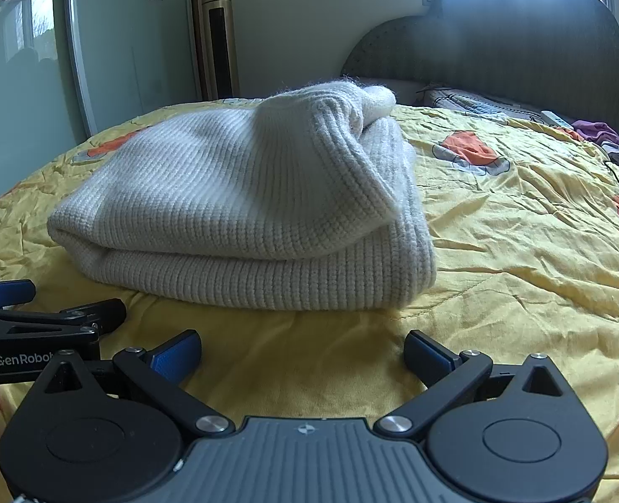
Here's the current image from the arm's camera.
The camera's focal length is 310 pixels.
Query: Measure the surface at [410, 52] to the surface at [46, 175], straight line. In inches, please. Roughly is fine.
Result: 59 in.
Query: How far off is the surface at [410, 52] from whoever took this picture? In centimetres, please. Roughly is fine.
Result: 122 cm.
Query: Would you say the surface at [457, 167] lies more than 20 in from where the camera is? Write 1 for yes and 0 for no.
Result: 0
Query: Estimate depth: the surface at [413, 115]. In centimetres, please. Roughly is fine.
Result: 56 cm.
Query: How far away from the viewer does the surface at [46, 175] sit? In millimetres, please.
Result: 354 mm.
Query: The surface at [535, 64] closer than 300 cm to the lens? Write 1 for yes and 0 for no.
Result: 1
